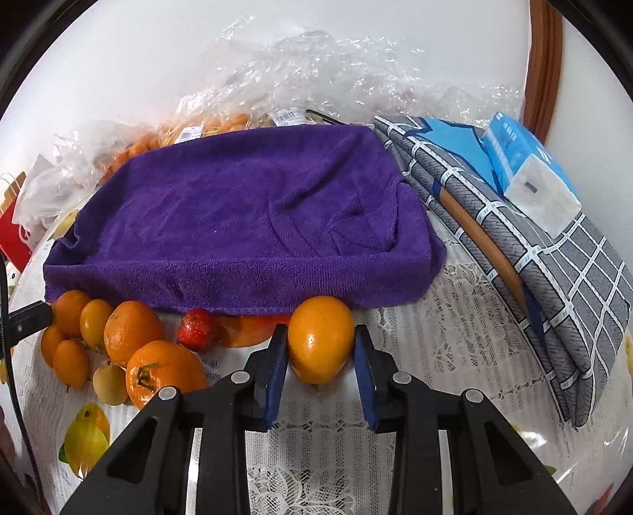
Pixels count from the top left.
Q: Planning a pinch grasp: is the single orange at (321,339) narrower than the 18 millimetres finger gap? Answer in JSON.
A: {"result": false}
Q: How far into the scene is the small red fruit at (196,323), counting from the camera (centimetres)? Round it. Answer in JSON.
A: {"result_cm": 11}
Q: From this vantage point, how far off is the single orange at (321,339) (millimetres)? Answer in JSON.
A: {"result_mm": 98}
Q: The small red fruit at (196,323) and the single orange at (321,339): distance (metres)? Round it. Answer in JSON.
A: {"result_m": 0.07}
